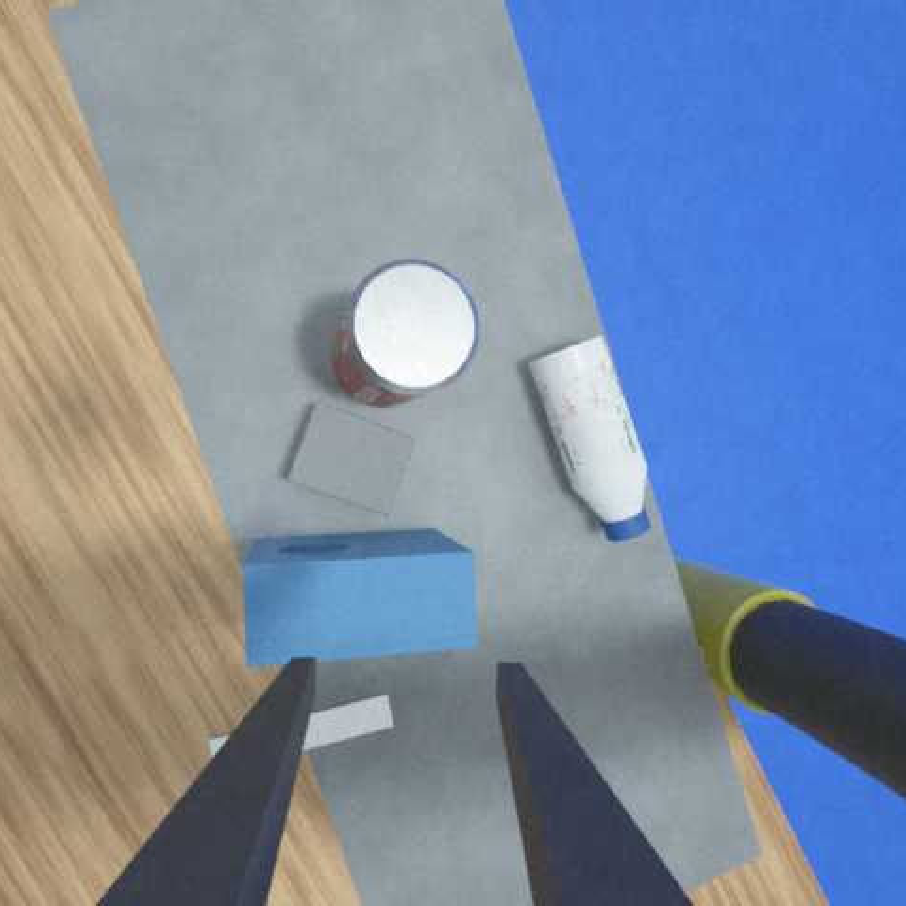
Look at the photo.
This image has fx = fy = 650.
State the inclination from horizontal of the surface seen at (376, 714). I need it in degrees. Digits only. 0
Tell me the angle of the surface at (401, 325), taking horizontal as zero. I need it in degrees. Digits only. 0
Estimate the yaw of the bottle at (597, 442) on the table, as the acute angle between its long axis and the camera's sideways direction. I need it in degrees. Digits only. 69
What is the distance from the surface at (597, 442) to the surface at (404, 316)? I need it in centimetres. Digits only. 17
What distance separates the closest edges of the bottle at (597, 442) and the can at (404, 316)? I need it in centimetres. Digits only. 6
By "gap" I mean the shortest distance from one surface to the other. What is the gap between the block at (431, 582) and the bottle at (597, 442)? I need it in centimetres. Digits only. 9
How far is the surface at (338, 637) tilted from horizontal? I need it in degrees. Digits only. 0
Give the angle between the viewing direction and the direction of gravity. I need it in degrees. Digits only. 14
